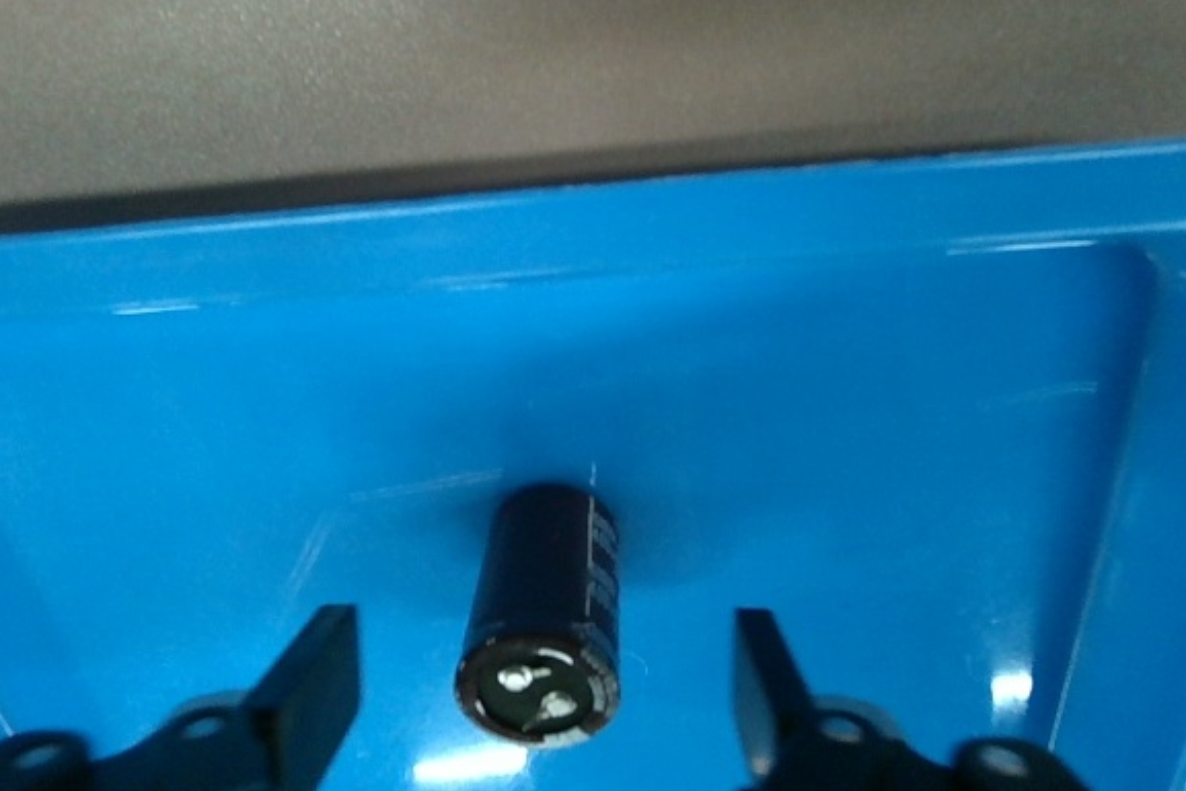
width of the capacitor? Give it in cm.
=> 2.7cm.
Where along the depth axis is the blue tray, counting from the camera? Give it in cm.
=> 16.1cm.
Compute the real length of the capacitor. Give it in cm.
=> 5.3cm.
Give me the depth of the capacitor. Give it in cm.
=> 14.5cm.
